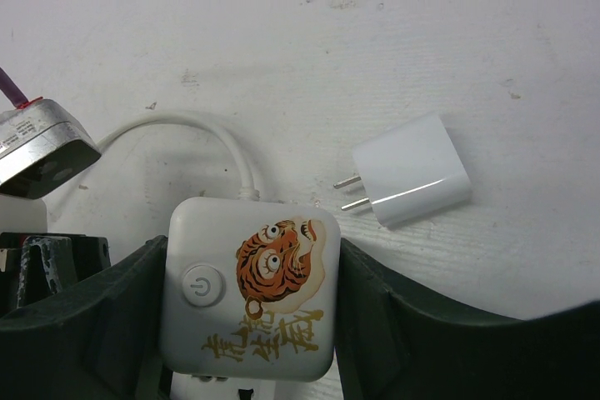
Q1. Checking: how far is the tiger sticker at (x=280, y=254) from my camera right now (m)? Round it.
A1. That's 0.11 m.

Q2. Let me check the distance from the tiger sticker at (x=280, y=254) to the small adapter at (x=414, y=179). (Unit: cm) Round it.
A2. That's roughly 9 cm.

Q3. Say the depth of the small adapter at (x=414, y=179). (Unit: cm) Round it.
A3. It's roughly 16 cm from the lens.

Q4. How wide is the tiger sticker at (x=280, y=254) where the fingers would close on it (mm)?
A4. Approximately 26 mm.

